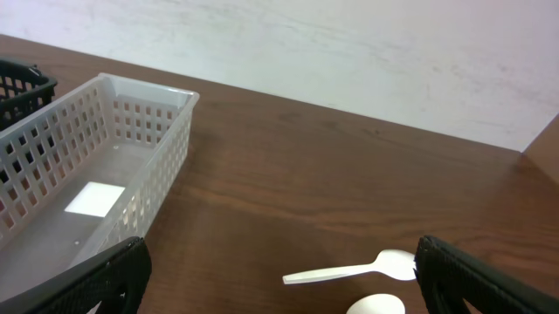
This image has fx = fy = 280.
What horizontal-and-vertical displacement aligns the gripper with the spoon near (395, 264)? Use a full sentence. In the plane perpendicular to the gripper's axis, the tool must move to align with the spoon near (395, 264) by 12.8 cm to the right and 16.5 cm down.
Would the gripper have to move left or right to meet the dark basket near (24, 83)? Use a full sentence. Aligning the TCP with the dark basket near (24, 83) requires a shift to the left.
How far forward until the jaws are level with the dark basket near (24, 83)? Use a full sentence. Along the gripper's pointing direction, the dark basket near (24, 83) lies ahead of the fingertips by 25.2 cm.
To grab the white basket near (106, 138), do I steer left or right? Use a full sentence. With respect to the fingers, the white basket near (106, 138) is located on the left.
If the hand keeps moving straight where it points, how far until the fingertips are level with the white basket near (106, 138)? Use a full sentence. The approach-axis offset between the TCP and the white basket near (106, 138) is 27.7 cm.
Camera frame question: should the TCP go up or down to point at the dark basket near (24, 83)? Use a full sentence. Judging by the wrist camera, the tool tip reaches alignment with the dark basket near (24, 83) by moving up.
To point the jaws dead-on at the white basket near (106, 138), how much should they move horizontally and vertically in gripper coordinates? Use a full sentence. The in-plane displacement from the gripper axis to the white basket near (106, 138) amounts to 22.9 cm to the left and 6.3 cm down.
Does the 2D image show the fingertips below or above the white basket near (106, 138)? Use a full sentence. The fingertips appear below the white basket near (106, 138) in the 2D image.
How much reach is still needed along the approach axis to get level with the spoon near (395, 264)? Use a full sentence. For the fingertips to be even with the spoon near (395, 264), the arm must advance 16.0 cm.
